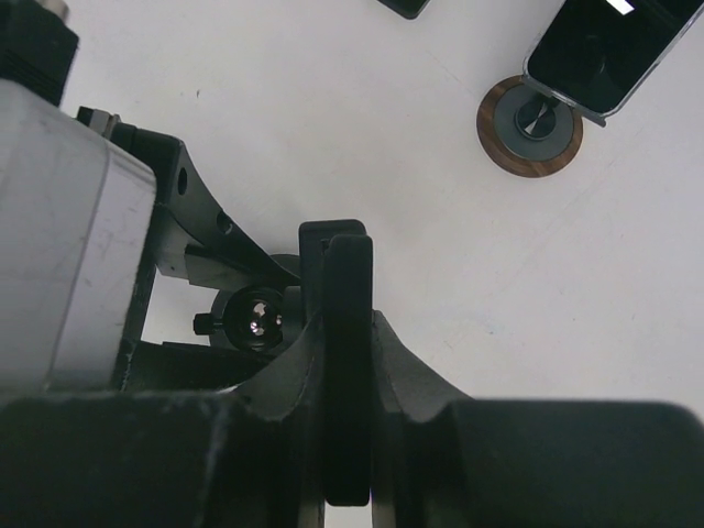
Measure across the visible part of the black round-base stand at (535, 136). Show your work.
Physical span ≈ 9.2 cm
Edges: (480, 103), (572, 159)
Span in the image = √((572 − 480)² + (159 − 103)²) = 108 px
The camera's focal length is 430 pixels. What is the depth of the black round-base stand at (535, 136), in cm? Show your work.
Distance from the camera = focal length × physical span ÷ span in the image = 430 × 9.2 ÷ 108 = 36.6 cm
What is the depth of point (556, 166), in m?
0.367
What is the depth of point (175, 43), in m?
0.368
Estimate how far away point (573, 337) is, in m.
0.353
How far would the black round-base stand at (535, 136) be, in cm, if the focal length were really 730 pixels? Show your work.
Distance from the camera = focal length × physical span ÷ span in the image = 730 × 9.2 ÷ 108 = 62.2 cm
